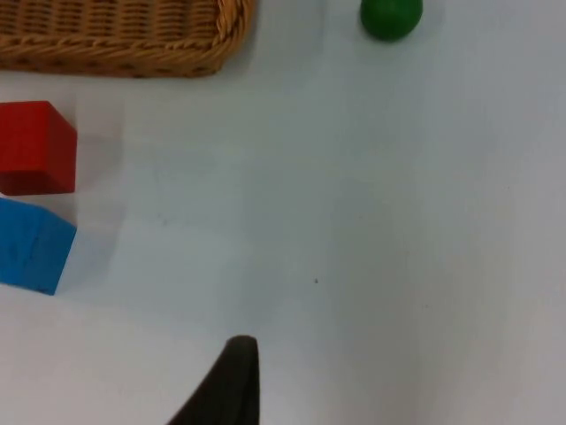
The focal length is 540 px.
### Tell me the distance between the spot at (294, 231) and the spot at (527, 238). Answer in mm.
157 mm.

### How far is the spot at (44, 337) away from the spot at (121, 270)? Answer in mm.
65 mm.

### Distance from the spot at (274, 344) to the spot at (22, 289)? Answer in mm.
174 mm.

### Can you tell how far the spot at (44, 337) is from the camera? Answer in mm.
357 mm.

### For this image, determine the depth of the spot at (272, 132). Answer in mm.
393 mm.

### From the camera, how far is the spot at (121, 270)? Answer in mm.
368 mm.

